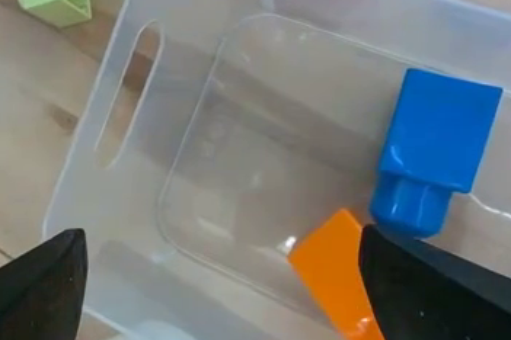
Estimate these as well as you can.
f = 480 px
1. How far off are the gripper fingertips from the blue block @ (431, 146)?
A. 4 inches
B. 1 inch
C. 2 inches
A. 4 inches
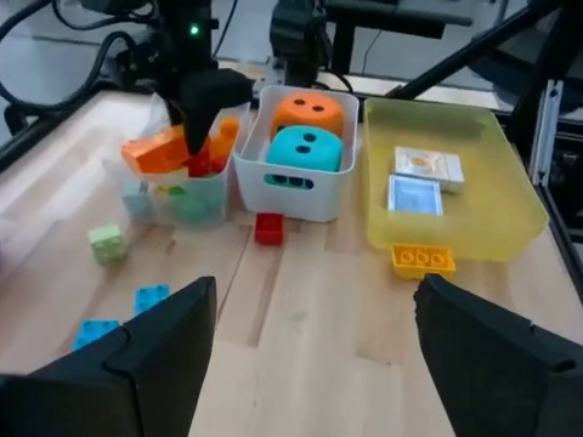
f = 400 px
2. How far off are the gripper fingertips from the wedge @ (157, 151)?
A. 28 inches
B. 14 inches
B. 14 inches
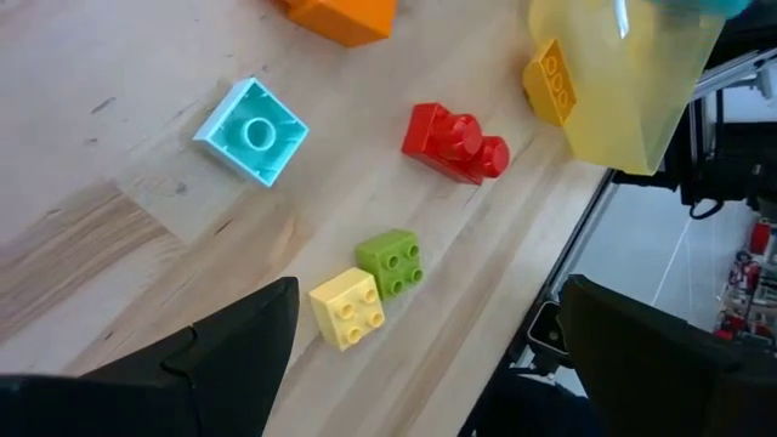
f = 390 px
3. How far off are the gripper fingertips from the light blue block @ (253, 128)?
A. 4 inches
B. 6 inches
A. 4 inches
